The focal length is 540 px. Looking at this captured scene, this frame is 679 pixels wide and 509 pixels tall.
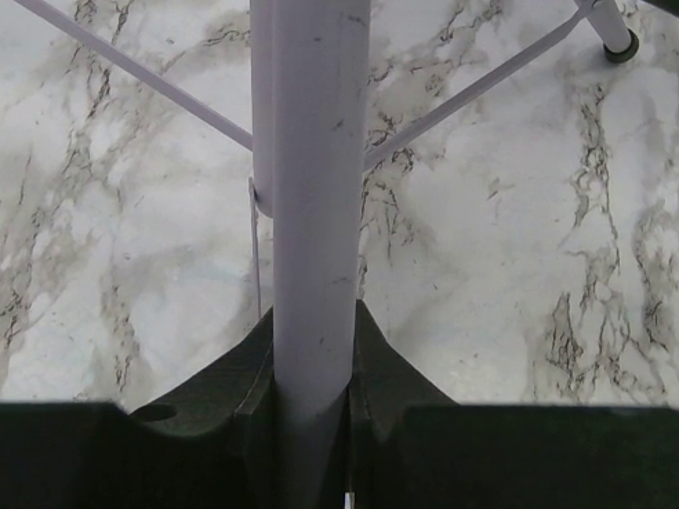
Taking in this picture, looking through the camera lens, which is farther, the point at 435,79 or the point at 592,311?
the point at 435,79

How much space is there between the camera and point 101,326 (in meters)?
0.243

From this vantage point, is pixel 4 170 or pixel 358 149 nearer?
pixel 358 149

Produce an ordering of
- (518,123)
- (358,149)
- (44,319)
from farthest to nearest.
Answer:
(518,123) → (44,319) → (358,149)

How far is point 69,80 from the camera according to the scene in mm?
281

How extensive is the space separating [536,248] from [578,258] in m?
0.025

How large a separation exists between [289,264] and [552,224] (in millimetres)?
247

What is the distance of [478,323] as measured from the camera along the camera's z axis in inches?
10.61

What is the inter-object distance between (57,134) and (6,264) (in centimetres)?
7.0

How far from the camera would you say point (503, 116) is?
31.4cm

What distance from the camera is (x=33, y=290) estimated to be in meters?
0.244

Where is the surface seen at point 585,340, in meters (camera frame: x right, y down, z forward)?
(0.126, 0.044, 0.275)

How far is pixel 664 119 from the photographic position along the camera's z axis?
0.331 metres

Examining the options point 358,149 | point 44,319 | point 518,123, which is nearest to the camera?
point 358,149

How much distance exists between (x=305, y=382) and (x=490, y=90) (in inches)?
10.88

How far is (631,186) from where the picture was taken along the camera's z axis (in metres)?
0.310

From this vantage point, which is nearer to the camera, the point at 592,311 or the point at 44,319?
the point at 44,319

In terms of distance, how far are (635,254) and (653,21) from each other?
0.177m

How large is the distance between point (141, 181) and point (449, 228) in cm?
15.8

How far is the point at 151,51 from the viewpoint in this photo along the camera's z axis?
0.963 ft

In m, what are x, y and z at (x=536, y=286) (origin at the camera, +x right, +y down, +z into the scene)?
(0.103, 0.016, 0.281)

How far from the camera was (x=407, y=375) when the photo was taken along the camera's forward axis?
91 mm

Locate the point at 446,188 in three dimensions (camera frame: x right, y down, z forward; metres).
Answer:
(0.058, -0.036, 0.292)
